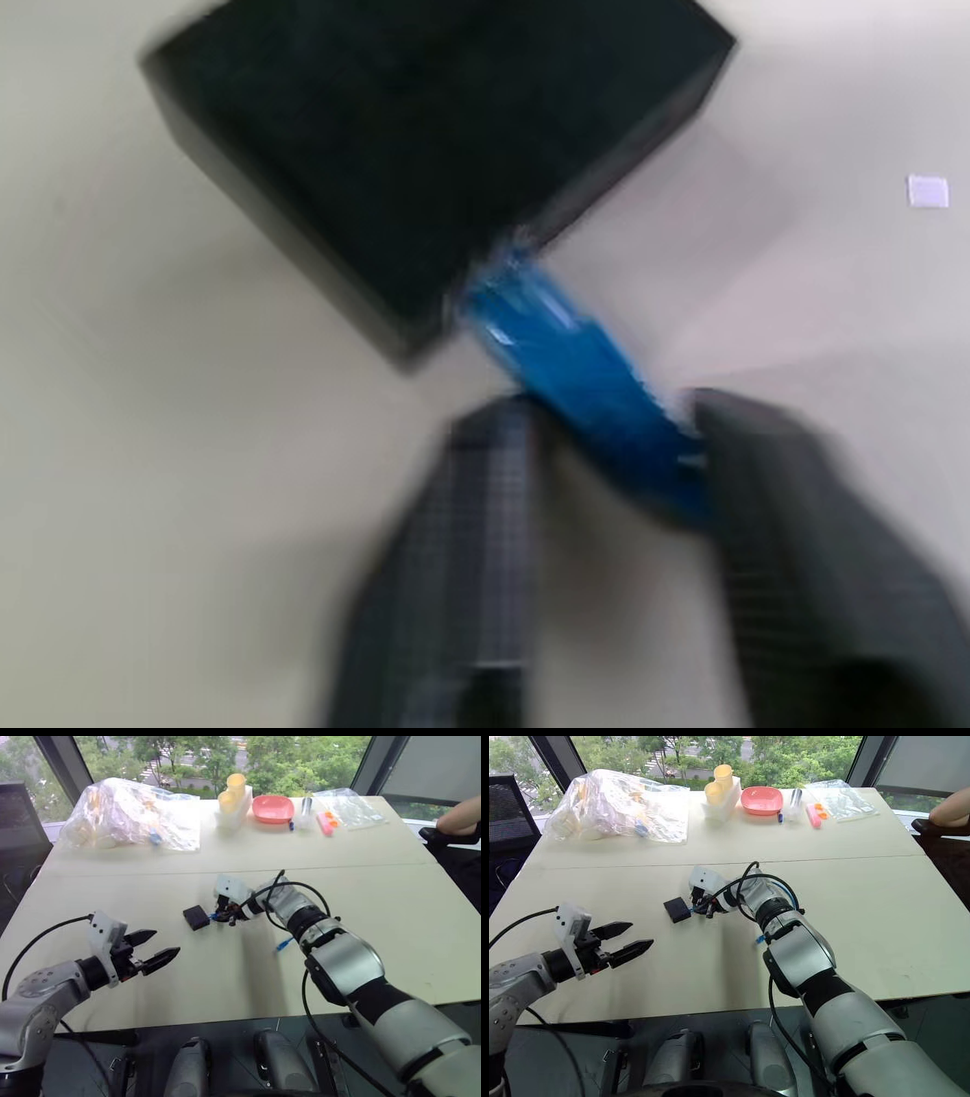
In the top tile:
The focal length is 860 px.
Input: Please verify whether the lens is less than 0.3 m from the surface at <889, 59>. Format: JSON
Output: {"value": true}
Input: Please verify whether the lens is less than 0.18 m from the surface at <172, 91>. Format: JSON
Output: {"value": true}
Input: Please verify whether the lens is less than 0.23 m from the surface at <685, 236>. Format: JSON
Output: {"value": true}
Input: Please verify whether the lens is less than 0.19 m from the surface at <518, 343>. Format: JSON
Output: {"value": true}
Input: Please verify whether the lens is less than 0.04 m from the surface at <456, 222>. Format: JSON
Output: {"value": false}
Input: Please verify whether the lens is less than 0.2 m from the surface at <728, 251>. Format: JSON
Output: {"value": true}
